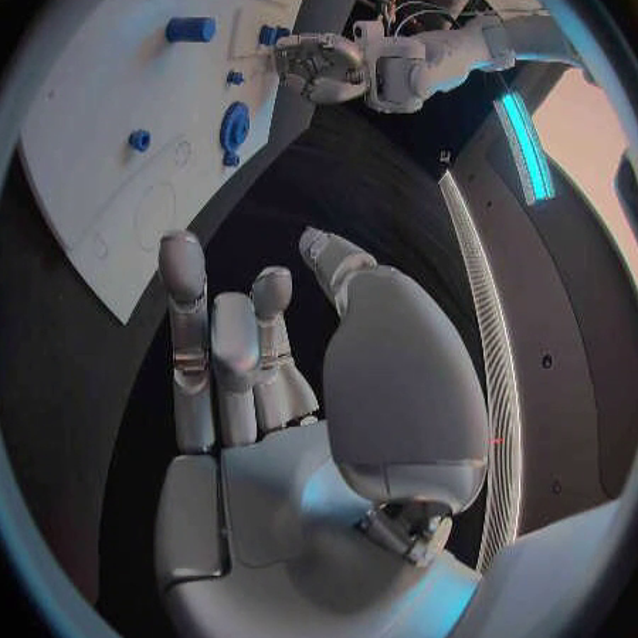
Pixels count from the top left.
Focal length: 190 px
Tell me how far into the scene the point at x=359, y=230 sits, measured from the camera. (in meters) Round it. 1.13
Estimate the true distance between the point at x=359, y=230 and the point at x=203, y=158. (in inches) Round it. 42
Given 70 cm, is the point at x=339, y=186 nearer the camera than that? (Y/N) N
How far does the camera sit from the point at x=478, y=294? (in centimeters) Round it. 133
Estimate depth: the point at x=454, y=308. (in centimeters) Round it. 124
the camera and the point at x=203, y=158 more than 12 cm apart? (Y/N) Y
